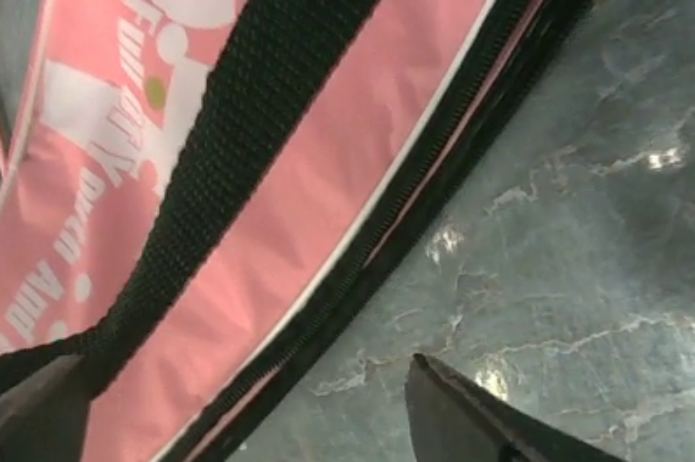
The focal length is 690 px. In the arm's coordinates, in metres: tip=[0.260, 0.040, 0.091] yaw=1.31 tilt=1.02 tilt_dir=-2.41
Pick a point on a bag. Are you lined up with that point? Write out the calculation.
Bag: at (375, 46)
Going straight down, the gripper lands at: (480, 286)
Gap right in the picture ≈ -0.037 m
Gap up in the picture ≈ 0.064 m
Picture right, in the arm's axes = (cos(yaw), sin(yaw)) = (cos(1.31), sin(1.31)) = (0.258, 0.966)
Picture up, in the arm's axes = (-sin(yaw), cos(yaw)) = (-0.966, 0.258)
Move = gap right × picture right + gap up × picture up = -0.037 × (0.258, 0.966) + 0.064 × (-0.966, 0.258) = (-0.071, -0.019) m
Goal = tip + move = (0.260, 0.040) + (-0.071, -0.019) = (0.189, 0.021) m
Distance to move = √((-0.071)² + (-0.019)²) = 0.073 m
Lined up (within 0.02 m)? 0.073 ≥ 0.02, so no
